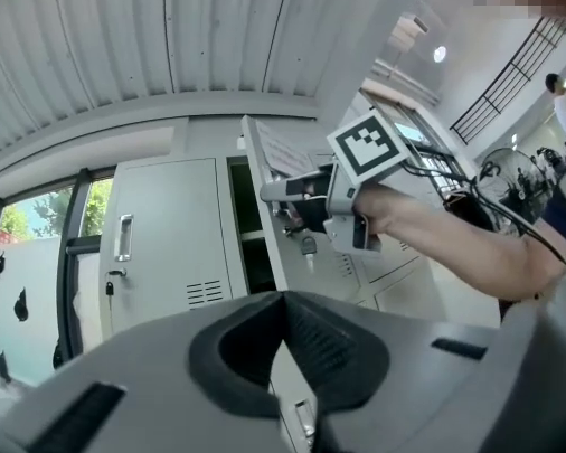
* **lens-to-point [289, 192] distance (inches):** 8.3
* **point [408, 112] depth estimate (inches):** 114.2
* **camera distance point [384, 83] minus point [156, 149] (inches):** 53.6
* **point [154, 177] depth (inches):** 13.7
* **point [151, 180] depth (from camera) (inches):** 13.5
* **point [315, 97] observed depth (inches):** 49.7
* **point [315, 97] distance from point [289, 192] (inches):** 61.6
